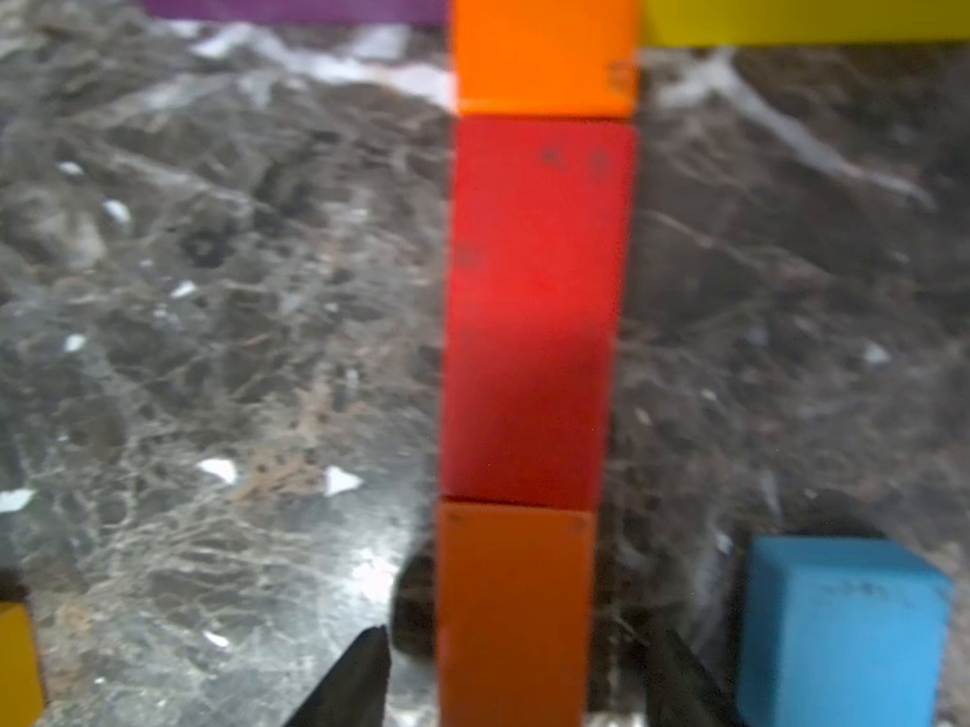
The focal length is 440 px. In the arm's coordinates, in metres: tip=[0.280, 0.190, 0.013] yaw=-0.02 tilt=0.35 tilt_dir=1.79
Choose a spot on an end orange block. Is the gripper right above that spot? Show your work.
End orange block: at (512, 634)
Going straight down, the gripper lands at: (514, 648)
Gap right in the image ≈ 0.001 m
Gap up in the image ≈ 0.010 m
Image right, in the arm's axes = (cos(yaw), sin(yaw)) = (cos(-0.02), sin(-0.02)) = (1.000, -0.020)
Image up, in the arm's axes = (-sin(yaw), cos(yaw)) = (0.020, 1.000)
Move = gap right × image right + gap up × image up = 0.001 × (1.000, -0.020) + 0.010 × (0.020, 1.000) = (0.001, 0.010) m
Target = tip + move = (0.280, 0.190) + (0.001, 0.010) = (0.281, 0.200) m
Distance to move = √(0.001² + 0.010²) = 0.010 m
Lined up (within 0.02 m)? 0.010 < 0.02, so yes
